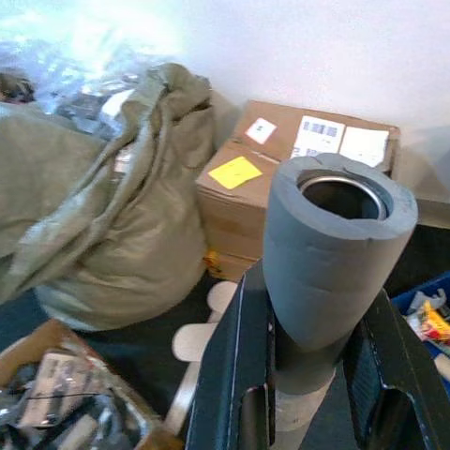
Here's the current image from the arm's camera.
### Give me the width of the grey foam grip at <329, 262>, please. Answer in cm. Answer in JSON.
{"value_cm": 2.4}

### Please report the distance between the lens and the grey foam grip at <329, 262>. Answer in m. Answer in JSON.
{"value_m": 0.061}

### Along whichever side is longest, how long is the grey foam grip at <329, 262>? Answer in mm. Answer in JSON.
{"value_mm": 36}

